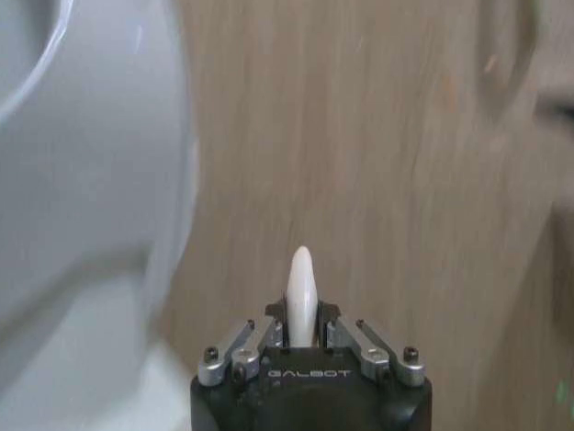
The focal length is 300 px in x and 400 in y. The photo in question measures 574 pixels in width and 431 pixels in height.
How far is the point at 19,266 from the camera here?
158 millimetres

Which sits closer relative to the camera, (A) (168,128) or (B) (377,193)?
(A) (168,128)

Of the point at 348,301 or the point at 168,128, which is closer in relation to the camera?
the point at 168,128

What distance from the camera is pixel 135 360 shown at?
0.234 metres

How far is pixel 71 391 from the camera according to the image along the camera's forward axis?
195 millimetres

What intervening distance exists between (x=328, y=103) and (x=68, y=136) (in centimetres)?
36.1

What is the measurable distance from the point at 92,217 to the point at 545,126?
18.59 inches

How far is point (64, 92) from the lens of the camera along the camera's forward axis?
0.561 feet

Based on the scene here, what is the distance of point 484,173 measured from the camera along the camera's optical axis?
37.9 cm

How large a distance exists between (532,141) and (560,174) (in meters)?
0.042

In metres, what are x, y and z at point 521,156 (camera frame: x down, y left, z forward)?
(-0.055, -0.290, 0.364)

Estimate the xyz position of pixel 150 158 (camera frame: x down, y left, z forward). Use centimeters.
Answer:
(-3.2, 10.2, 22.2)

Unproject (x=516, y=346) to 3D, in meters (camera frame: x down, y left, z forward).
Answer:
(0.135, -0.316, 0.402)

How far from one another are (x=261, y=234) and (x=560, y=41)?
440 mm

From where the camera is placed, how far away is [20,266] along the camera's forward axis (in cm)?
15.8

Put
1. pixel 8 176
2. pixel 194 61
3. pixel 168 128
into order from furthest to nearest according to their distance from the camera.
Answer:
pixel 194 61
pixel 168 128
pixel 8 176

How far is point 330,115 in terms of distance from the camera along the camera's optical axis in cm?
46.3

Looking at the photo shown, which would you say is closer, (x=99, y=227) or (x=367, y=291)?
(x=99, y=227)

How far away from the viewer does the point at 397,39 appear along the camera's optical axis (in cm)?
42.4

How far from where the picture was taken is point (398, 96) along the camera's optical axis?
422mm

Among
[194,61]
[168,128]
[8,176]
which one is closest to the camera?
[8,176]

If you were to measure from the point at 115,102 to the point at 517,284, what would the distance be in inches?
18.82

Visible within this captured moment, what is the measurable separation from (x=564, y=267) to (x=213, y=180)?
53.3cm
